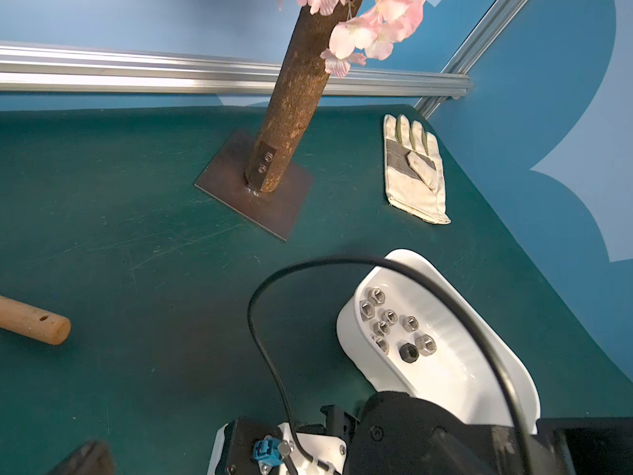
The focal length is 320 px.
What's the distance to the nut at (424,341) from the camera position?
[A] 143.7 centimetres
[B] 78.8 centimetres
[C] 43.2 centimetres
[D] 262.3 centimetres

[C] 43.2 centimetres

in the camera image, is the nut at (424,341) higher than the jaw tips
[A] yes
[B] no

[A] yes

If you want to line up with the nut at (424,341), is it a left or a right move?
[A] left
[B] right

[B] right

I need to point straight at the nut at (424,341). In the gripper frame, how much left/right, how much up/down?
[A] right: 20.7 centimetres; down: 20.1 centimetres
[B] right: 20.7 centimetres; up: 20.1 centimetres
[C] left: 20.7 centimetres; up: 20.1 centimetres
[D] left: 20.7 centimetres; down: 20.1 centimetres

[A] right: 20.7 centimetres; down: 20.1 centimetres

